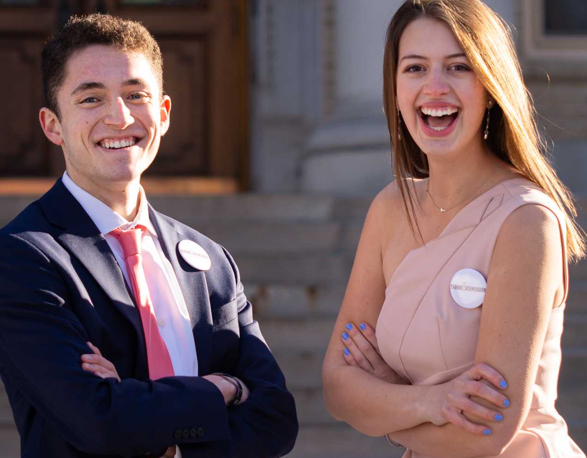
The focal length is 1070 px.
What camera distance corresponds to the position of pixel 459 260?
91.1 inches

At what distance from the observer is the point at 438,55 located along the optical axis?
2356 millimetres

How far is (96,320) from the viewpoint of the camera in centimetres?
220

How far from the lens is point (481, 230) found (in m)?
2.30

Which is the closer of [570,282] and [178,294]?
[178,294]

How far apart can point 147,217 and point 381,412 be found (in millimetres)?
689

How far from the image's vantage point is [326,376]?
101 inches

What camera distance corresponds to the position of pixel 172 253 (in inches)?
95.4

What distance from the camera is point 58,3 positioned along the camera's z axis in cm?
891

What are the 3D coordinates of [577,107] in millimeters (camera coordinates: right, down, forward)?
(2293, -978, 8669)

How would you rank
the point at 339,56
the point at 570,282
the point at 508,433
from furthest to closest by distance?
the point at 339,56 > the point at 570,282 > the point at 508,433

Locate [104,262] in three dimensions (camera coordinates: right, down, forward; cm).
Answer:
(-40, 7, 227)

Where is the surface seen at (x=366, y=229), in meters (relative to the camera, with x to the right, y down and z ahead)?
(0.18, 0.00, 2.64)

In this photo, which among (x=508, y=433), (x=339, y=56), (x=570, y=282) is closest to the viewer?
(x=508, y=433)

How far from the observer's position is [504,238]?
2.25m

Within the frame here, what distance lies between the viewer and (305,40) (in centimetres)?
883

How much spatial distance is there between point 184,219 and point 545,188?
424cm

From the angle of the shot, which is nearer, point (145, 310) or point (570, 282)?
point (145, 310)

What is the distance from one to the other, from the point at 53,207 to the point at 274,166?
6.52 metres

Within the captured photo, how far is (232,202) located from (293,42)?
2.68 meters

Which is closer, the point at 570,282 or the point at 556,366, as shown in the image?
the point at 556,366

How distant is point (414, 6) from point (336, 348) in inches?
32.6

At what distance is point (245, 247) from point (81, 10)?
370 cm
